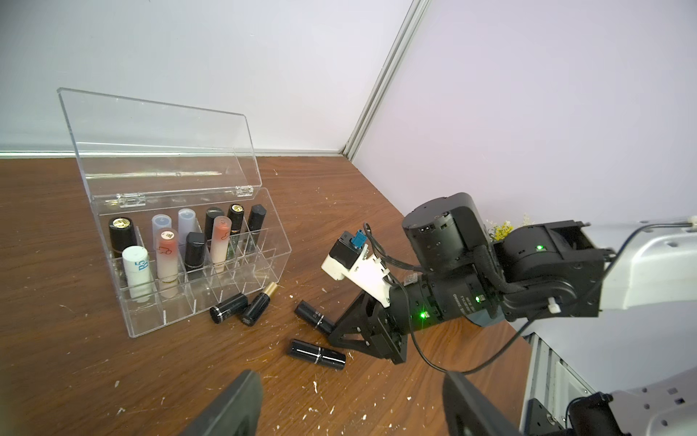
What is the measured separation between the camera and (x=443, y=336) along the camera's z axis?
0.458 meters

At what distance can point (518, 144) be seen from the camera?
0.528 meters

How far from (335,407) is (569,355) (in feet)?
1.904

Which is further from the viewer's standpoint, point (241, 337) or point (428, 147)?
point (428, 147)

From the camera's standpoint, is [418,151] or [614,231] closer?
[614,231]

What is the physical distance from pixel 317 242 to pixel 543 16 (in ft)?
1.915

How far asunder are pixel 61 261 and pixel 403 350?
391 millimetres

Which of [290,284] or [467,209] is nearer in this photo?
[467,209]

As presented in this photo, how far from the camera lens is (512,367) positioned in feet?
1.608

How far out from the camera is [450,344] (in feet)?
1.494

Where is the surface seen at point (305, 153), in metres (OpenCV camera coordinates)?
(-0.123, -0.218, 0.688)

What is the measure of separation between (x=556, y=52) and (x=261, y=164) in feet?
2.040

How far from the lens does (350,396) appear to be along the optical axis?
12.35 inches

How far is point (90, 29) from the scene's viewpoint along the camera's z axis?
320mm

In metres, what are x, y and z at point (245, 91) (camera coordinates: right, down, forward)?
(-0.211, -0.277, 0.498)

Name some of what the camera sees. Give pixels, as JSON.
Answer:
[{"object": "clear acrylic organizer", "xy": [170, 309]}]

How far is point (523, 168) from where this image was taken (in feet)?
1.743

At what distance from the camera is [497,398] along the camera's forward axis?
42.1 cm
